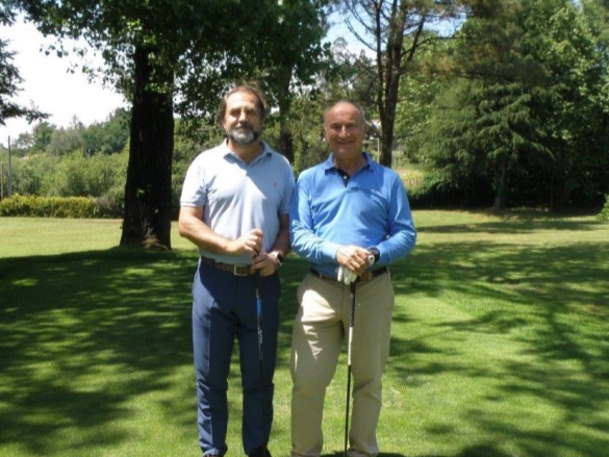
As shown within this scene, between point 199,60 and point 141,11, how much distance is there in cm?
142

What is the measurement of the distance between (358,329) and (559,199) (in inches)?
1716

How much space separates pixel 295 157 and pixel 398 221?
40823mm

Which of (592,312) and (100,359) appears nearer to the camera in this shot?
(100,359)

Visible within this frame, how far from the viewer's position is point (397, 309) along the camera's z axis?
942 cm

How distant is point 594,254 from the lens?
19129 millimetres

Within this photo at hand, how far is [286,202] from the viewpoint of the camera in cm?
434

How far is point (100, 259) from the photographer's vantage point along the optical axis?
13639 millimetres

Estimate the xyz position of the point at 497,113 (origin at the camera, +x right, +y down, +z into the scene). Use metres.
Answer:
(9.52, -5.66, 40.24)

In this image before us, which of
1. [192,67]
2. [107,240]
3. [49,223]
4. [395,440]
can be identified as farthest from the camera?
[49,223]

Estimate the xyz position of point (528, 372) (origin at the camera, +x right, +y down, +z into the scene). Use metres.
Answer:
(1.83, 1.18, 6.65)

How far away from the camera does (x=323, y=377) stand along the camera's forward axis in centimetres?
414

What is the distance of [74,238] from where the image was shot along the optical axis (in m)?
30.6

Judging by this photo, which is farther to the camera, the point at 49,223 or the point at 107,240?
the point at 49,223

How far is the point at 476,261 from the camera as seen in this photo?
1894 centimetres

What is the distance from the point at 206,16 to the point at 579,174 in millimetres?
36057

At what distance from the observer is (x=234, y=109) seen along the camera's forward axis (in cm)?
417

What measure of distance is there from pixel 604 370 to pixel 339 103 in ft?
13.1

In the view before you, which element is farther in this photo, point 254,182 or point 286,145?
point 286,145

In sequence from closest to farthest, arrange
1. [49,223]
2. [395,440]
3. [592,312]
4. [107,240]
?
[395,440], [592,312], [107,240], [49,223]

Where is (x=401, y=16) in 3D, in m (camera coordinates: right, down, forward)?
(3.48, -7.64, 29.20)

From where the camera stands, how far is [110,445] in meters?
4.84

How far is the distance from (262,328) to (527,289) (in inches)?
393
